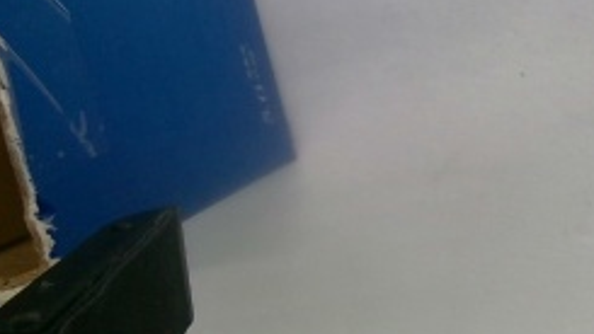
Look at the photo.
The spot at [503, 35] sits 22.4 cm from the camera.
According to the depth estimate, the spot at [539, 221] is 23.3 cm from the camera.
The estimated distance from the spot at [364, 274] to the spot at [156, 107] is 15.2 cm.
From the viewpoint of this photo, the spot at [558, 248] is 23.2 cm away.
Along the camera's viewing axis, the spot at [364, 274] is 25.8 cm out.
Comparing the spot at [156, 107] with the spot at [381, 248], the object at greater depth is the spot at [381, 248].
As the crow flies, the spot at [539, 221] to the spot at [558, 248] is 1.6 cm.
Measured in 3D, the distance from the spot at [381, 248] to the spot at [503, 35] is 11.3 cm.
